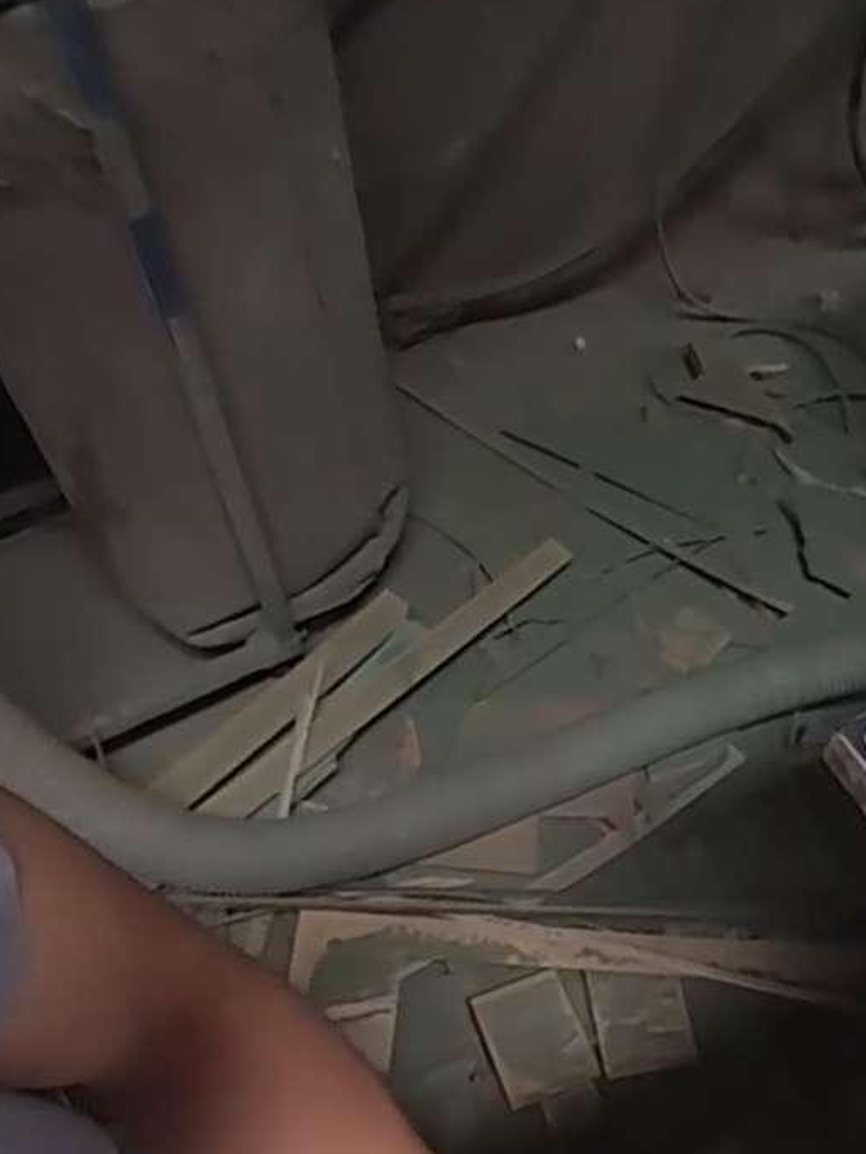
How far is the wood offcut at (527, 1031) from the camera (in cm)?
139.1
